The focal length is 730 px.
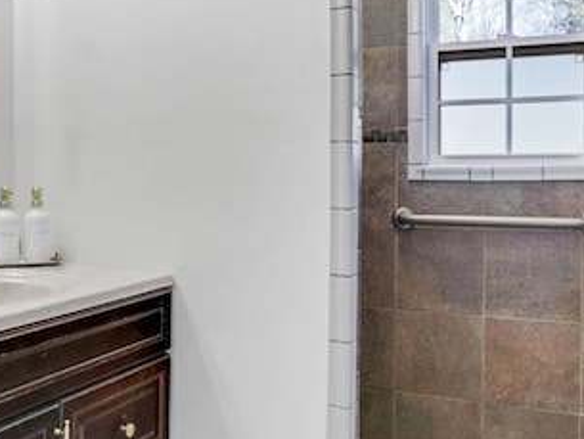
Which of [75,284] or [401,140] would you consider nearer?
[75,284]

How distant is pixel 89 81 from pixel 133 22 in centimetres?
22

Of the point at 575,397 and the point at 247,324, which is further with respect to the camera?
the point at 575,397

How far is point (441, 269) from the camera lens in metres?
2.83

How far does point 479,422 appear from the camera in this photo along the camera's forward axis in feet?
9.29

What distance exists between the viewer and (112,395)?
169 cm

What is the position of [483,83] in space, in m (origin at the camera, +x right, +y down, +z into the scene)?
(0.70, -0.51, 2.83)

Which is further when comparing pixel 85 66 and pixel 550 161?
pixel 550 161

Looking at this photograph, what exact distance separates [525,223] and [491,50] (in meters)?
0.65

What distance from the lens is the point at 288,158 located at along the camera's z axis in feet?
5.94

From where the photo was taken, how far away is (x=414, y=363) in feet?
9.47

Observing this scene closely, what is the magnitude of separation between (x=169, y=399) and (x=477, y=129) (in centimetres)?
157

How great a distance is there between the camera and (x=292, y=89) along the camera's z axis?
1792 millimetres

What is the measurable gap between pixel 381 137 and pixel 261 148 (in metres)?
1.12

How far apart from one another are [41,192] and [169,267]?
0.48 metres

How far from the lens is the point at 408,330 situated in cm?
288

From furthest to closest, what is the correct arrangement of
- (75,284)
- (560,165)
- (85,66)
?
(560,165), (85,66), (75,284)

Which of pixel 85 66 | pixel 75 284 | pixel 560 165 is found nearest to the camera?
pixel 75 284

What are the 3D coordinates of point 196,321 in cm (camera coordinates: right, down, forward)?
(-25, 27, 194)

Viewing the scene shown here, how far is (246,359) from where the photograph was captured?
189cm

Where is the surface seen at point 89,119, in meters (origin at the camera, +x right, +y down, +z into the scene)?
(-0.58, -0.28, 2.02)

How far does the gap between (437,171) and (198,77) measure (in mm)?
1205

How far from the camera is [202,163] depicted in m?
1.90
